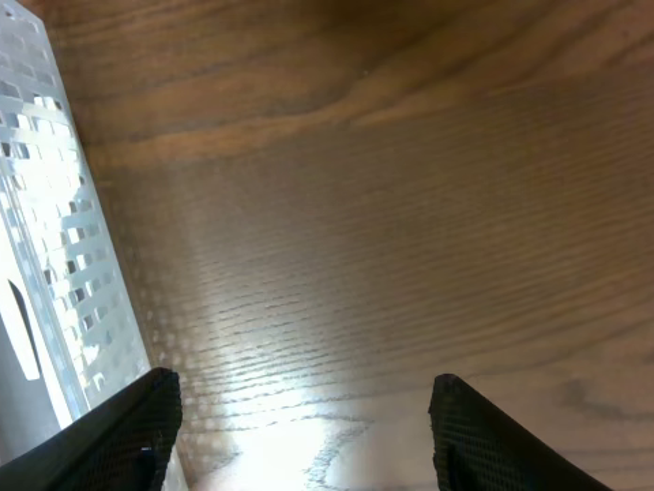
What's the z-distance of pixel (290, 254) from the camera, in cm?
~25.9 cm
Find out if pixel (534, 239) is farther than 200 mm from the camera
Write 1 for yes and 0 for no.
1
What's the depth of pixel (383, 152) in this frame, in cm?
~25.2 cm
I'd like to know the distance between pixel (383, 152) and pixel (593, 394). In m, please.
~0.201 m
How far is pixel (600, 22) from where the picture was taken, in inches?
~9.7 in
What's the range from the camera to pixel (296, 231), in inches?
~10.1 in
